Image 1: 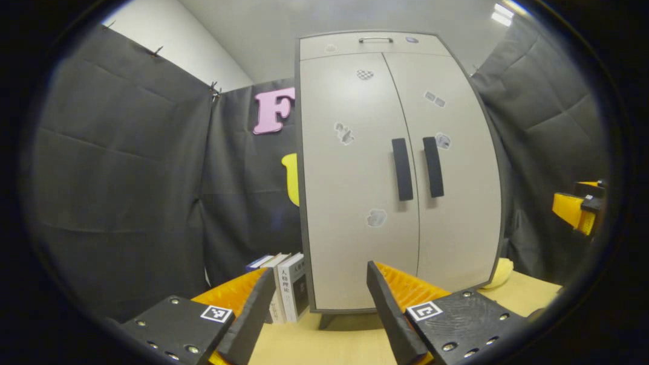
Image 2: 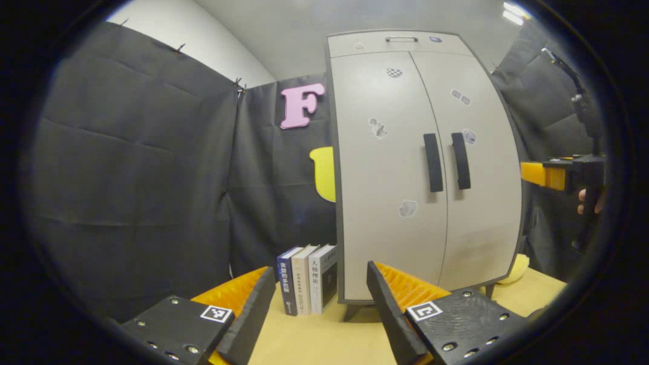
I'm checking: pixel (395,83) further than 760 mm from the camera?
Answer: nope
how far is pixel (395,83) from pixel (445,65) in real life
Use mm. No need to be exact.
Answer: 207 mm
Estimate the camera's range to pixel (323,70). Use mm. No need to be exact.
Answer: 2466 mm
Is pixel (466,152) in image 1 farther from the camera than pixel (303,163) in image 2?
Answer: nope
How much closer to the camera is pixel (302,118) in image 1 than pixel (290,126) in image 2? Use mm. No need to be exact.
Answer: 619 mm
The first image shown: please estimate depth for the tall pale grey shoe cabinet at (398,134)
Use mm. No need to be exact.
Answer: 432 mm
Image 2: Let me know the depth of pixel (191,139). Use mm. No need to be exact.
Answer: 820 mm
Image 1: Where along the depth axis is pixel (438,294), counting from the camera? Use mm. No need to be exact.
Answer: 81 mm
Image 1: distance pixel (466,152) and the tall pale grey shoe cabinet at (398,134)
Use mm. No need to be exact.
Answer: 186 mm
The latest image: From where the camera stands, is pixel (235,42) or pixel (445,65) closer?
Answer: pixel (445,65)
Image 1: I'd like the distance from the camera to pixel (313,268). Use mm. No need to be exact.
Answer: 444 mm
